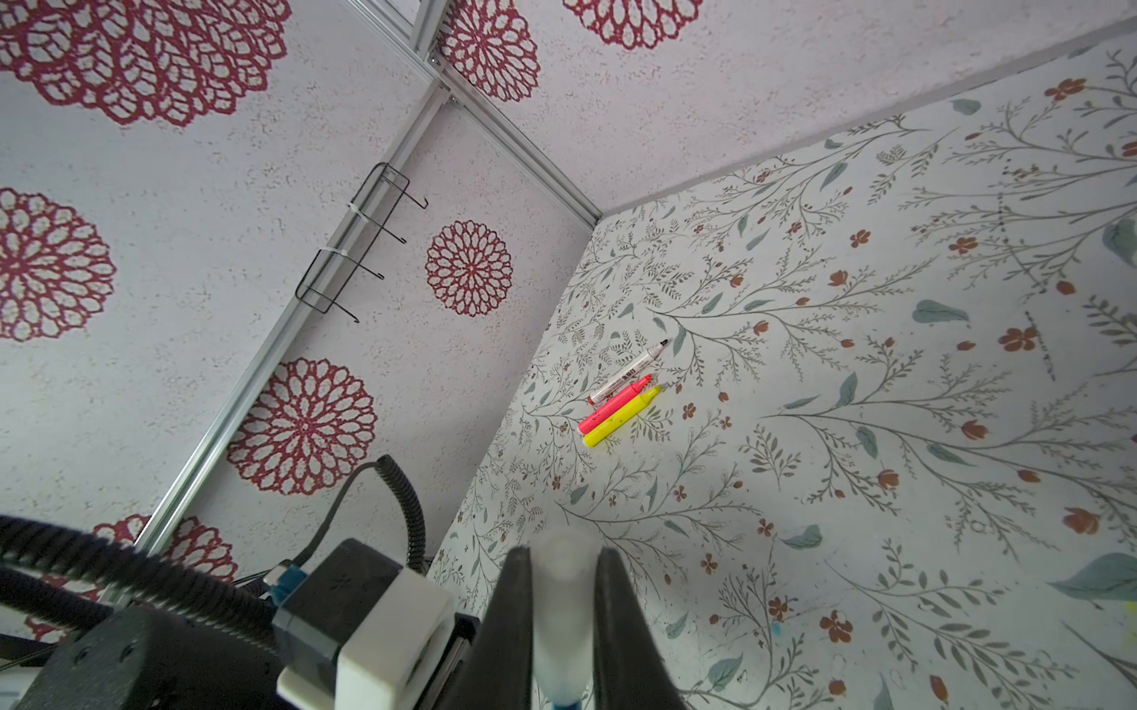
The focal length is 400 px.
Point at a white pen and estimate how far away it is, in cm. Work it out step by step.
Location: (649, 356)
Opposite edges: (591, 404), (667, 343)
Span in the image = √((667 − 591)² + (404 − 343)²) = 97 px
Real span ≈ 12.5 cm
Depth = focal length × real span ÷ span in the image = 400 × 12.5 ÷ 97 = 51.5 cm
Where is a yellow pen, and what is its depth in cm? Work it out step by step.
Location: (637, 405)
Opposite edges: (586, 443), (661, 387)
Span in the image = √((661 − 586)² + (443 − 387)²) = 94 px
Real span ≈ 11.6 cm
Depth = focal length × real span ÷ span in the image = 400 × 11.6 ÷ 94 = 49.4 cm
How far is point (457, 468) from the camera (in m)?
0.773
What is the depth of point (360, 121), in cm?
65.5
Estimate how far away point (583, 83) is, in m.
0.596
